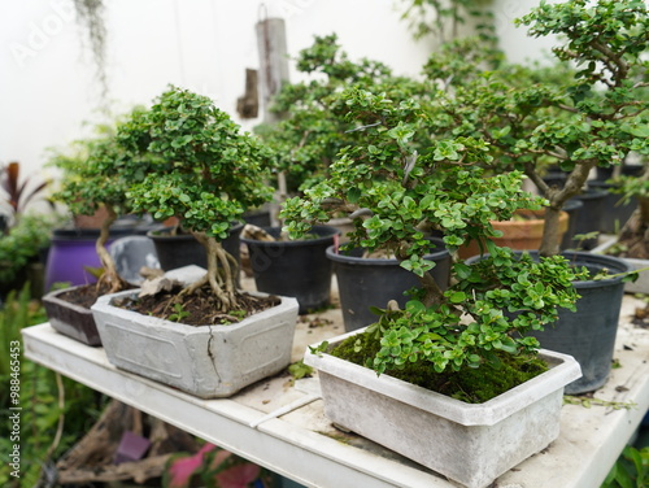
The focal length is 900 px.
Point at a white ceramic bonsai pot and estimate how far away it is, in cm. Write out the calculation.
Location: (199, 348)
Opposite edges: (103, 340), (290, 353)
Apparent span = √((290 − 103)² + (353 − 340)²) = 187 px
Actual span ≈ 26.8 cm
Distance = focal length × actual span ÷ apparent span = 900 × 26.8 ÷ 187 = 129.0 cm
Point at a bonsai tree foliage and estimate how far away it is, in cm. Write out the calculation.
Location: (427, 204)
Opposite edges: (342, 95), (515, 352)
Apparent span = √((515 − 342)² + (352 − 95)²) = 310 px
Actual span ≈ 36.7 cm
Distance = focal length × actual span ÷ apparent span = 900 × 36.7 ÷ 310 = 106.5 cm
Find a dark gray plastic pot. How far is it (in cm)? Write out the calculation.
Location: (588, 321)
Opposite edges: (578, 393), (596, 255)
Apparent span = √((596 − 578)² + (393 − 255)²) = 139 px
Actual span ≈ 19.5 cm
Distance = focal length × actual span ÷ apparent span = 900 × 19.5 ÷ 139 = 126.3 cm
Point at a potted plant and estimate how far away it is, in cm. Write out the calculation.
Location: (207, 305)
Opposite edges: (186, 90), (204, 396)
Apparent span = √((204 − 186)² + (396 − 90)²) = 307 px
Actual span ≈ 44.2 cm
Distance = focal length × actual span ÷ apparent span = 900 × 44.2 ÷ 307 = 129.6 cm
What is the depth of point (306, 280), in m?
1.629
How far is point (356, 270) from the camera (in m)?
1.410
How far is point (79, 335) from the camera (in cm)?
152.1
